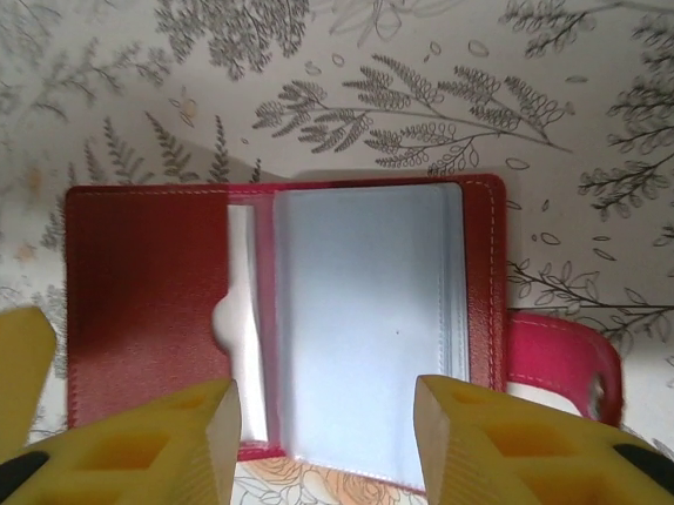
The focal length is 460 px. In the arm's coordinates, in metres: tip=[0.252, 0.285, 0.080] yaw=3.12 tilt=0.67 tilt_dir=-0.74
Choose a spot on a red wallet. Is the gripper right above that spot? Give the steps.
Red wallet: at (147, 251)
Going straight down, the gripper lands at: (425, 330)
Error right in the image ≈ -0.092 m
Error up in the image ≈ 0.026 m
Image right, in the arm's axes = (cos(yaw), sin(yaw)) = (cos(3.12), sin(3.12)) = (-1.000, 0.022)
Image up, in the arm's axes = (-sin(yaw), cos(yaw)) = (-0.022, -1.000)
Move = error right × image right + error up × image up = -0.092 × (-1.000, 0.022) + 0.026 × (-0.022, -1.000) = (0.091, -0.028) m
Goal = tip + move = (0.252, 0.285) + (0.091, -0.028) = (0.343, 0.257) m
Distance to move = √(0.091² + (-0.028)²) = 0.095 m
Lined up (within 0.02 m)? 0.095 ≥ 0.02, so no
